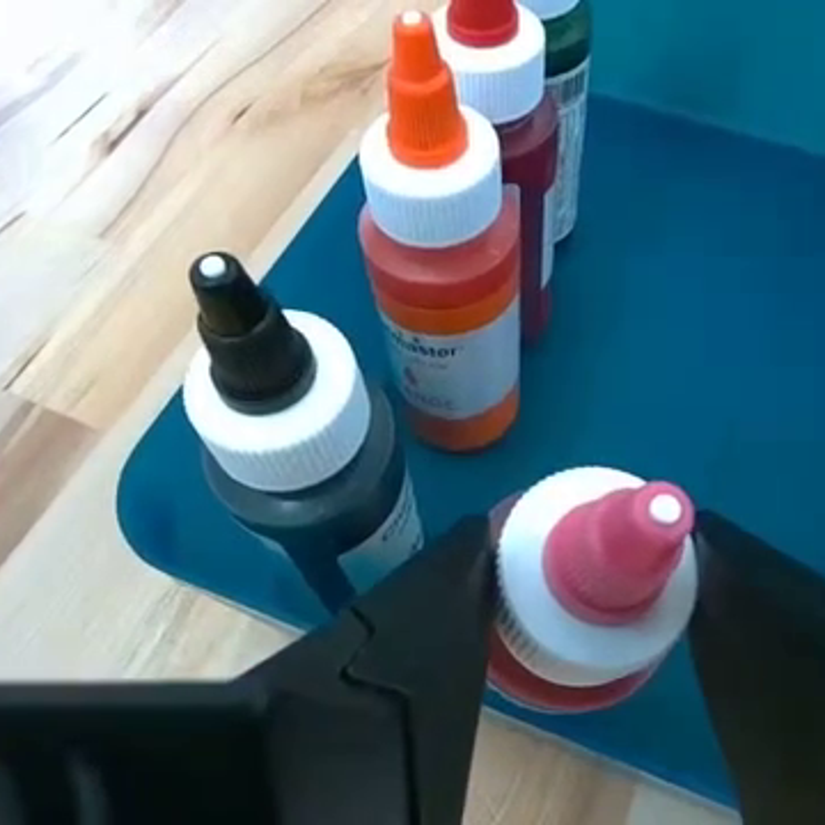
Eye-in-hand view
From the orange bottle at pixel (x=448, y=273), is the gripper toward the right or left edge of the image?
Right.
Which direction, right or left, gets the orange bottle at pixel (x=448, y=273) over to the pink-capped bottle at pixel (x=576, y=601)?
Right.
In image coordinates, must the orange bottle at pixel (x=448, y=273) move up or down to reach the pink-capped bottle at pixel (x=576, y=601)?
Down.
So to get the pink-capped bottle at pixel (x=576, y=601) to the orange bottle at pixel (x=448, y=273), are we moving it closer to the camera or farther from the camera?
Farther.
